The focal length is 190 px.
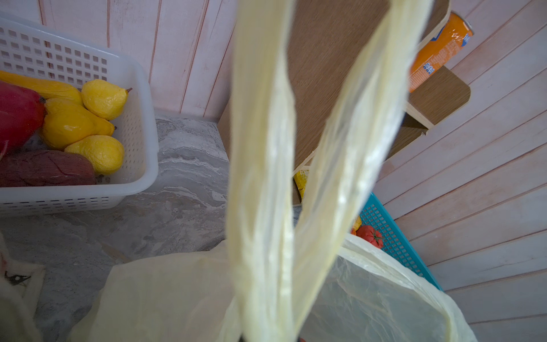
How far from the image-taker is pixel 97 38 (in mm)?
330

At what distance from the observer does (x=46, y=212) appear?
23.5 centimetres

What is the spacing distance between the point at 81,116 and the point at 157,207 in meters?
0.160

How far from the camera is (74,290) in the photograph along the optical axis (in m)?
0.224

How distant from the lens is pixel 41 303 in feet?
0.676

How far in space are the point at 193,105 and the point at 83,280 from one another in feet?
1.344

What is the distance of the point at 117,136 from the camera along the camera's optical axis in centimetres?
33.8

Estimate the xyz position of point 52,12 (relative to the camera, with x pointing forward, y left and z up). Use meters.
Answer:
(0.287, 0.321, 0.231)

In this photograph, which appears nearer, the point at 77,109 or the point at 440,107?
the point at 77,109

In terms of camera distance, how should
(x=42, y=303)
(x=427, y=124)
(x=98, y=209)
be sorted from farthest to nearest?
1. (x=427, y=124)
2. (x=98, y=209)
3. (x=42, y=303)

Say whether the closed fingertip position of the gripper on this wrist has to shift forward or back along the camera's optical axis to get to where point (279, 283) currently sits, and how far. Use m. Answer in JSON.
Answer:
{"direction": "back", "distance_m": 0.037}

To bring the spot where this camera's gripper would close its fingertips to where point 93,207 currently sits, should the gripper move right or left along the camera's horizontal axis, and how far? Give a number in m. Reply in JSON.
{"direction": "left", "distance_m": 0.233}

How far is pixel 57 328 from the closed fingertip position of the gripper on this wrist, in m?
0.268

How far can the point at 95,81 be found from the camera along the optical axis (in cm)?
30.6

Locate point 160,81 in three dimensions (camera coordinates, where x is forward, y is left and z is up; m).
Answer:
(0.430, 0.241, 0.199)

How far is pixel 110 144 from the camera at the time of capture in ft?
0.913

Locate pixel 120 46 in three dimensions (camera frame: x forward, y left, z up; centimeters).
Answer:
(35.3, 27.1, 22.4)

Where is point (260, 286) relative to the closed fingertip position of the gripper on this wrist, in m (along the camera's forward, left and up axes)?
(-0.038, 0.001, 0.021)

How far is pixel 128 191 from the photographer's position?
217 mm

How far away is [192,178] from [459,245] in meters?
0.689

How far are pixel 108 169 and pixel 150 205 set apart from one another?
79 millimetres

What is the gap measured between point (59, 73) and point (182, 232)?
0.305 metres

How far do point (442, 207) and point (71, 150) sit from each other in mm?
797

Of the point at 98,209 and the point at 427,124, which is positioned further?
the point at 427,124

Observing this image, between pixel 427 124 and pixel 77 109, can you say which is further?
pixel 427 124

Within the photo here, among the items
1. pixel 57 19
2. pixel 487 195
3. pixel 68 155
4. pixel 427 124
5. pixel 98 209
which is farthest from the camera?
pixel 487 195

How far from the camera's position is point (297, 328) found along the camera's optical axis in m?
0.065
